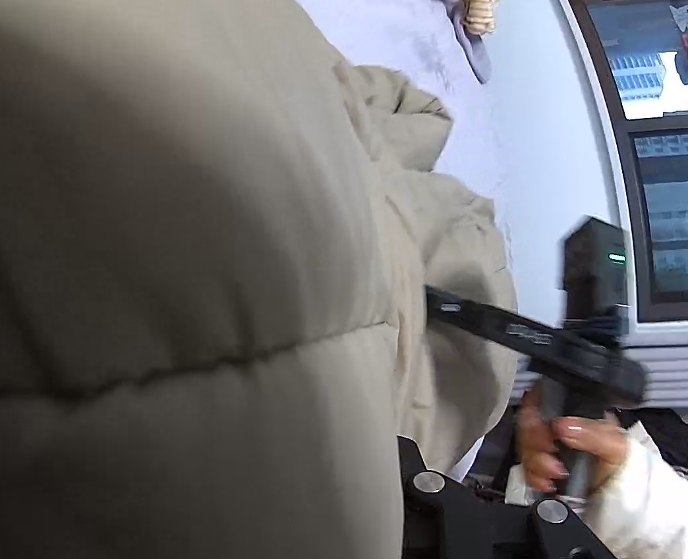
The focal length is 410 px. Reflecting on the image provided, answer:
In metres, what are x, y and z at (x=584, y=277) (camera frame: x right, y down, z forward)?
(0.143, -0.003, 0.211)

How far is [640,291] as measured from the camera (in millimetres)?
1253

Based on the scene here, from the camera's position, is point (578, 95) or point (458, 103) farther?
point (578, 95)

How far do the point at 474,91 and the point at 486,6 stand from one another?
0.755ft

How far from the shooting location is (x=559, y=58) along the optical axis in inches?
46.99

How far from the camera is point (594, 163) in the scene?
114.9cm

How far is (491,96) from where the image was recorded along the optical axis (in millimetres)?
907

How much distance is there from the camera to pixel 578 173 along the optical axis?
1173 millimetres

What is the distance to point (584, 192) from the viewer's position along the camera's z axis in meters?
1.161

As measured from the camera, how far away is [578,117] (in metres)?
1.168

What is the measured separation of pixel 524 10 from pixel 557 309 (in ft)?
3.808

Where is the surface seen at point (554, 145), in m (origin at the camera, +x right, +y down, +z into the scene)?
(0.731, -0.463, 1.214)

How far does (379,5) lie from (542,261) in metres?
1.011

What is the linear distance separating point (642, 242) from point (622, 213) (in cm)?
25.2

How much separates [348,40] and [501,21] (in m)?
1.361

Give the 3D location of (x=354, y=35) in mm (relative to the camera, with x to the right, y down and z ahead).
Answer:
(17, -274, 398)

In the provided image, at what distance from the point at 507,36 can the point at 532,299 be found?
100.8cm

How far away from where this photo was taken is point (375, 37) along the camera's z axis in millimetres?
439

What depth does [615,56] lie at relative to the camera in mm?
1185
